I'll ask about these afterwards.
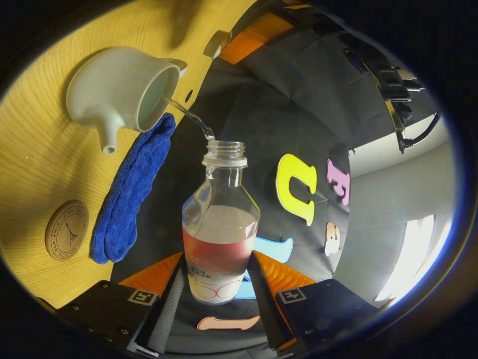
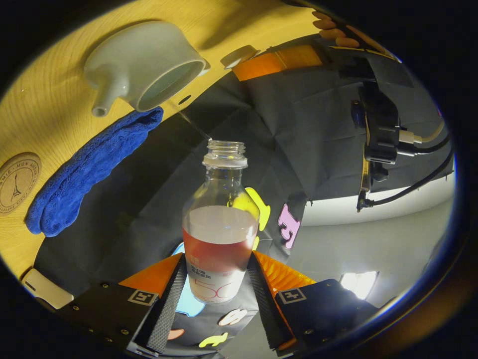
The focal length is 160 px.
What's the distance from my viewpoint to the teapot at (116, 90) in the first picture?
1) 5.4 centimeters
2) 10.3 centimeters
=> 1
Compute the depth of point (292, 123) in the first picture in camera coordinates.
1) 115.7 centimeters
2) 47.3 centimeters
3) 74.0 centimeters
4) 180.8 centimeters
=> 3
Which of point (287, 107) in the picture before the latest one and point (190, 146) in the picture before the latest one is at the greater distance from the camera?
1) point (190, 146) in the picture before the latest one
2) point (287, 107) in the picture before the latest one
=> 2
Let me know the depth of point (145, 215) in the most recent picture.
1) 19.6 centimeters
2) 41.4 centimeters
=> 2
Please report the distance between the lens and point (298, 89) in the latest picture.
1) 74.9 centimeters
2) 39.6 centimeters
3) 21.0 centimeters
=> 1
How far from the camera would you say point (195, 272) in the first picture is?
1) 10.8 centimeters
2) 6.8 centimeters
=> 1
